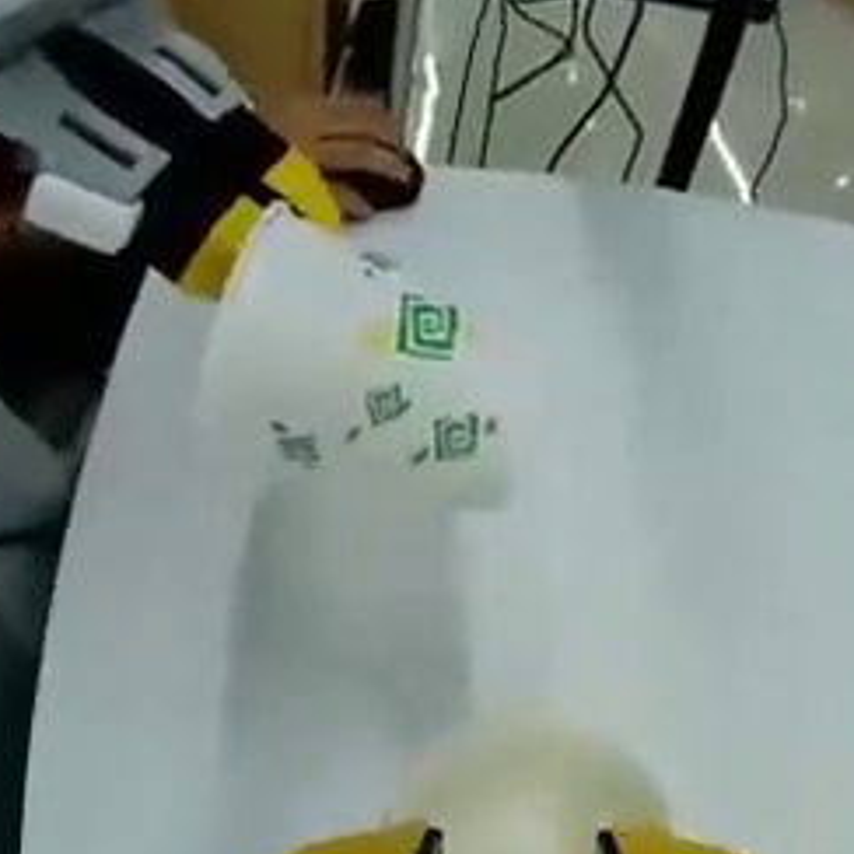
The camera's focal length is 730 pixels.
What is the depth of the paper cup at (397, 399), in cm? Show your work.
Physical size ≈ 7.6 cm
Edges: (216, 315), (505, 449)
Apparent size = √((505 - 216)² + (449 - 315)²) = 319 px
Distance = focal length · physical size / apparent size = 730 · 7.6 / 319 = 17.4 cm
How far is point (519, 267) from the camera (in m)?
0.44
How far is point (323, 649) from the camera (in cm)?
28.5
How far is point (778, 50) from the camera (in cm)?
270.5
